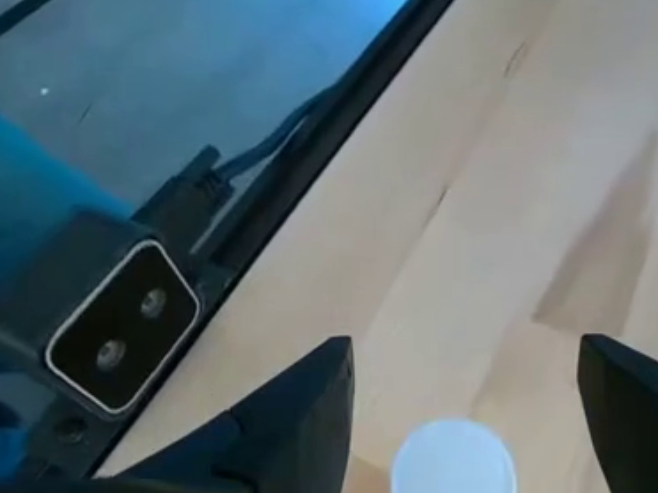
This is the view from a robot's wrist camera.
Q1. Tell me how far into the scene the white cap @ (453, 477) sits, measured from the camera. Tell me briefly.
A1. Looks like 11.4cm.

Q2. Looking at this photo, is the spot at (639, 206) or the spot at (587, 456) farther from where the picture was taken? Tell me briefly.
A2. Looks like the spot at (639, 206).

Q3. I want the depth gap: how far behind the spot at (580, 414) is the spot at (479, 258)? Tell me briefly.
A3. Depth difference is 3.7cm.

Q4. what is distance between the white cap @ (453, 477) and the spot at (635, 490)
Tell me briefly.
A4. Roughly 4.3cm in a straight line.

